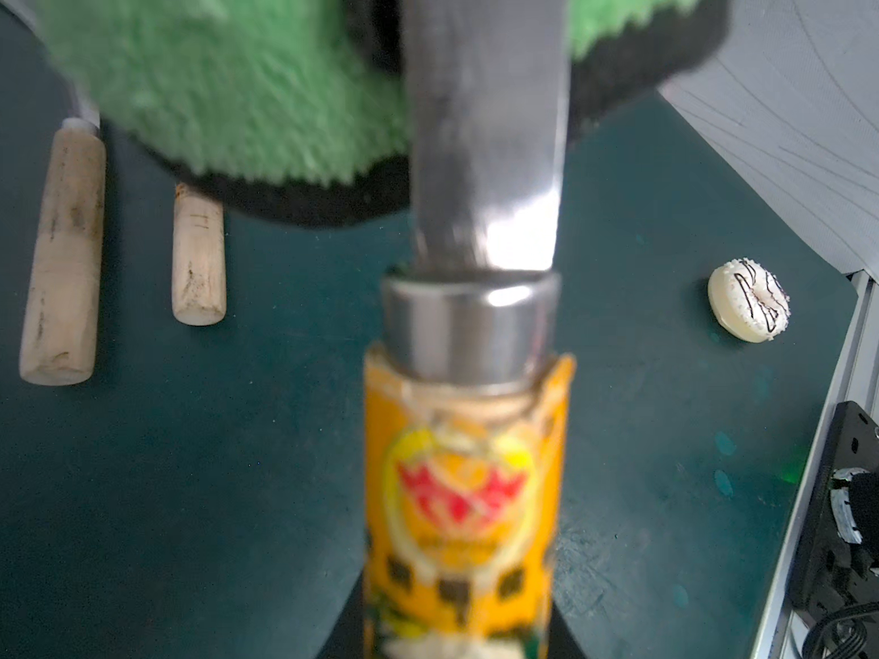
Is the width of the white iced doughnut @ 750,303 under 10 cm?
Answer:
Yes
Image-space vertical direction needed to move the white iced doughnut @ 750,303 onto the yellow-orange label @ 463,608: up or down?
Answer:
Down
Imagine someone sliding the plain wooden handle @ 65,275 over to the white iced doughnut @ 750,303. Right or left, in the image?
Answer:
Right
